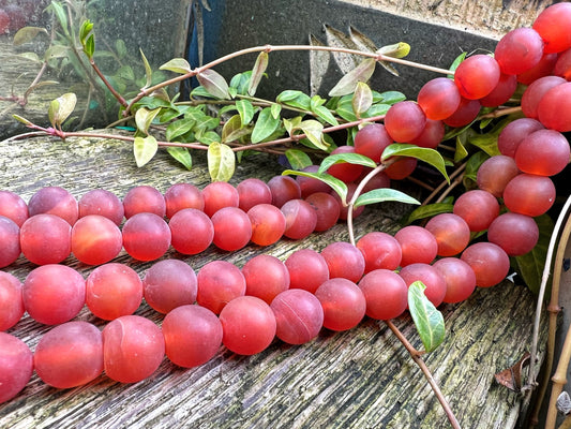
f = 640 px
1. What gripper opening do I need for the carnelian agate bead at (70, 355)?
Around 0.4 inches
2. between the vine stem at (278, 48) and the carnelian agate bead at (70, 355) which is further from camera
The vine stem
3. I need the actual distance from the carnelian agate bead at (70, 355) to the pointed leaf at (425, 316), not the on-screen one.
Around 2.2 inches
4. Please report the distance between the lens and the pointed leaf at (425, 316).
Around 4.1 inches
